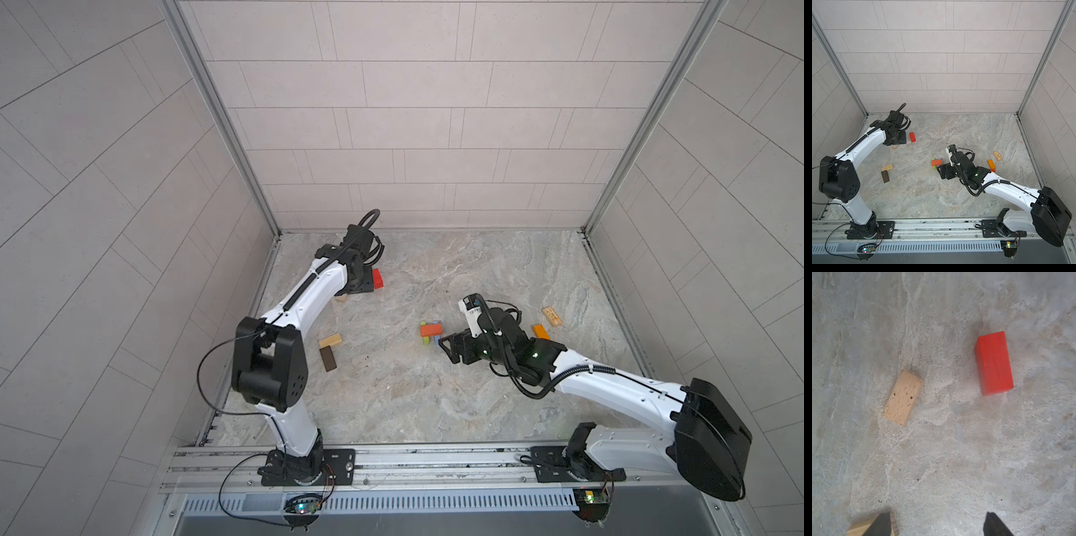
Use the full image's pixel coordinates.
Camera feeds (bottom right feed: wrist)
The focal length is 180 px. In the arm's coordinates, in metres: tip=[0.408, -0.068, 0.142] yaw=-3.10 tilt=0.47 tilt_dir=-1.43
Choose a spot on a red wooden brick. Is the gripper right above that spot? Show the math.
Red wooden brick: at (994, 363)
Going straight down, the gripper lands at: (941, 463)
Offset right in the image ≈ 0.060 m
Offset up in the image ≈ 0.110 m
Image right, in the arm's axes = (cos(yaw), sin(yaw)) = (cos(-3.10), sin(-3.10)) = (-0.999, -0.042)
Image up, in the arm's axes = (-sin(yaw), cos(yaw)) = (0.042, -0.999)
Move = offset right × image right + offset up × image up = 0.060 × (-0.999, -0.042) + 0.110 × (0.042, -0.999) = (-0.055, -0.112) m
Goal = tip + move = (0.408, -0.068) + (-0.055, -0.112) = (0.353, -0.180) m
Distance to move = √((-0.055)² + (-0.112)²) = 0.125 m
Lined up (within 0.02 m)? 0.125 ≥ 0.02, so no
